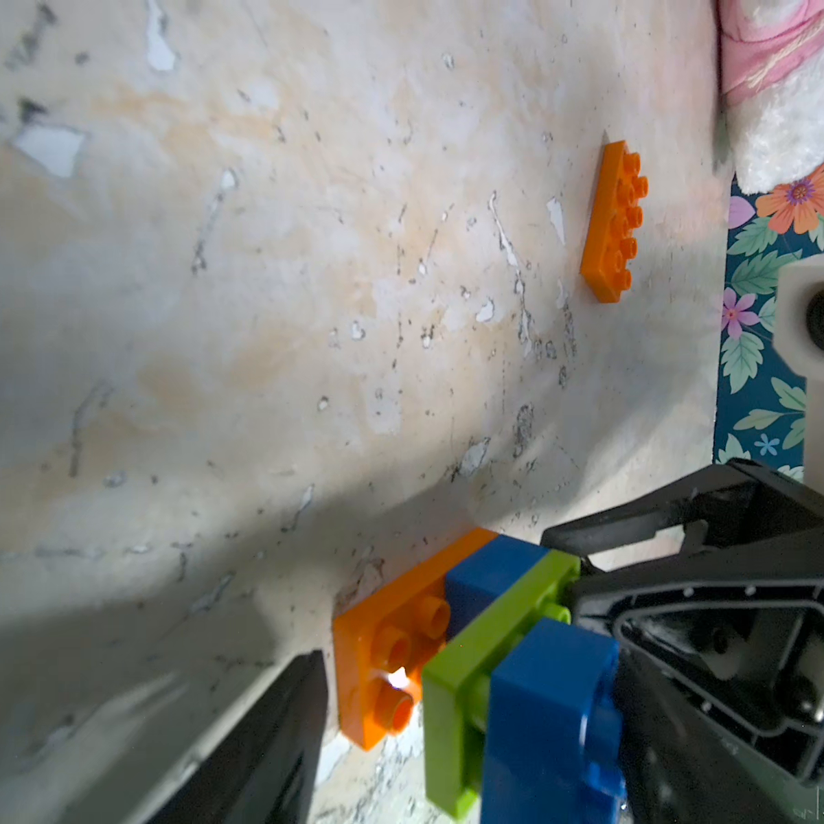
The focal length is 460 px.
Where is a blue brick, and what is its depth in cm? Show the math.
Position in the image: (550, 776)
Edges: (487, 721), (621, 721)
Apparent span = 621 − 487 = 134 px
Actual span ≈ 2.4 cm
Distance from the camera = focal length × actual span / apparent span = 460 × 2.4 / 134 = 8.2 cm
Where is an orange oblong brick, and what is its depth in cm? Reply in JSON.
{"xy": [390, 633], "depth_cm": 10.9}
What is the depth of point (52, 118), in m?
0.07
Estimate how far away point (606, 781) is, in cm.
8.3
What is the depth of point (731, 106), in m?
0.42
